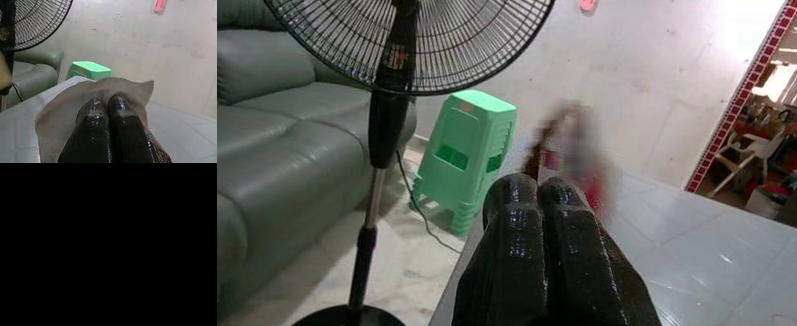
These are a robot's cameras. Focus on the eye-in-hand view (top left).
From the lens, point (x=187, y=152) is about 42.7 centimeters away.
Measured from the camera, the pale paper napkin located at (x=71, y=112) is 10.8 centimeters away.
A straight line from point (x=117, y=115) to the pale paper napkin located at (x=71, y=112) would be 4.0 centimeters long.
